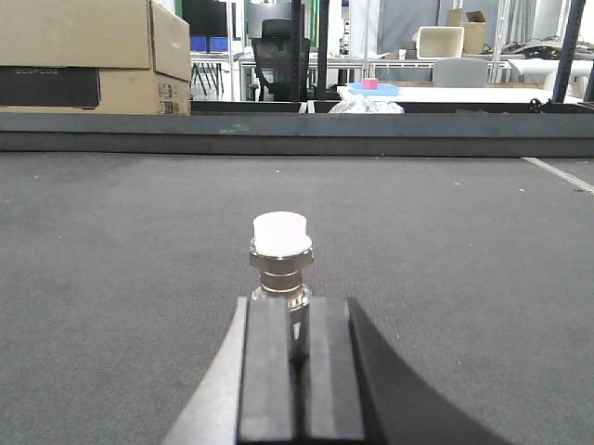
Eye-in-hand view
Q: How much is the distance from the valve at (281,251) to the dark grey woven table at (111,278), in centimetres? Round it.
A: Around 26 cm.
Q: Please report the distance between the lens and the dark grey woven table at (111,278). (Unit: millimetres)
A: Around 466 mm.
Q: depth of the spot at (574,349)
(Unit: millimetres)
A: It's 364 mm away.
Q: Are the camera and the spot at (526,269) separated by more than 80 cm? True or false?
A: false
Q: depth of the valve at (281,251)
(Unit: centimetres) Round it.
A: It's 28 cm away.
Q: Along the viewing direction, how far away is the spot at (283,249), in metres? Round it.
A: Around 0.28 m.
